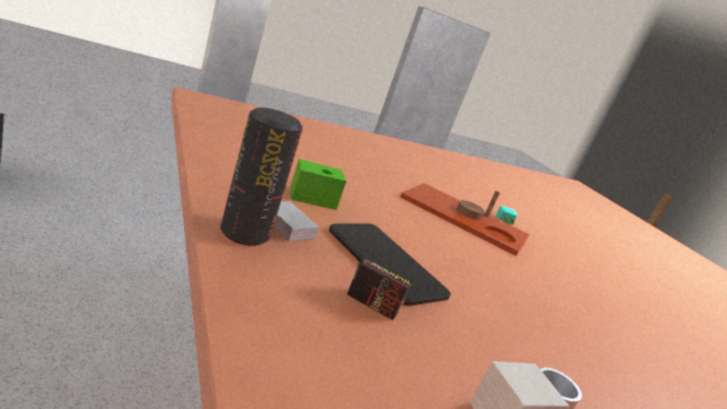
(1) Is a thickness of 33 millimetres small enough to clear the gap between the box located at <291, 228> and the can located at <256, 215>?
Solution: No.
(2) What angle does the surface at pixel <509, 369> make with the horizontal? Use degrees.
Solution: 0 deg.
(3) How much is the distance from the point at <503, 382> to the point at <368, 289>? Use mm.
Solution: 154 millimetres.
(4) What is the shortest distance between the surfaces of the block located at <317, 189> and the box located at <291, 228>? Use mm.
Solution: 44 millimetres.
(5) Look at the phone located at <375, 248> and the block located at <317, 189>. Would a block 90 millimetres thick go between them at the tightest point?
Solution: No.
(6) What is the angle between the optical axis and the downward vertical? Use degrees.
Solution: 69 deg.
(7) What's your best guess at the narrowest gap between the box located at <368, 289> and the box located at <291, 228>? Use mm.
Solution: 93 millimetres.
